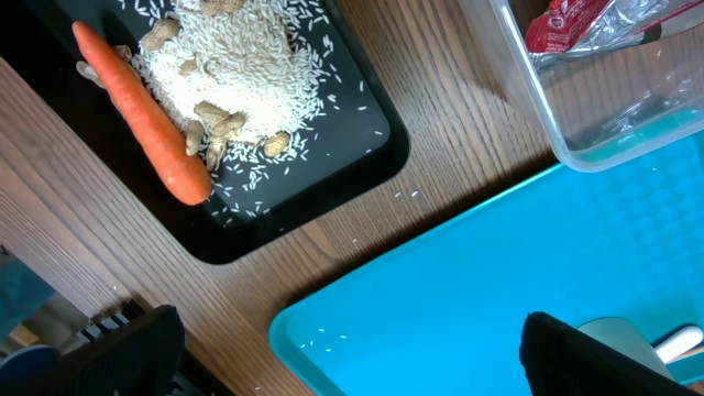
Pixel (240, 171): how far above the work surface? Relative to the work surface, the height of pixel (240, 171) is 0 centimeters.
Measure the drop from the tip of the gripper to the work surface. To bring its tips level with the work surface, the hand must descend 20 centimeters.
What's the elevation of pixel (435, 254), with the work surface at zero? Relative to the work surface, the height of pixel (435, 254) is 0 centimeters.
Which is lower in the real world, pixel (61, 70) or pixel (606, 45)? Of pixel (61, 70) and pixel (606, 45), pixel (61, 70) is lower.
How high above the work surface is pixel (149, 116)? Relative to the work surface, the height of pixel (149, 116) is 2 centimeters.
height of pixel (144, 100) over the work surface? Measured up from the work surface, pixel (144, 100) is at 2 centimeters.
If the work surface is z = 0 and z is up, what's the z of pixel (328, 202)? Relative to the work surface, the height of pixel (328, 202) is 2 centimeters.
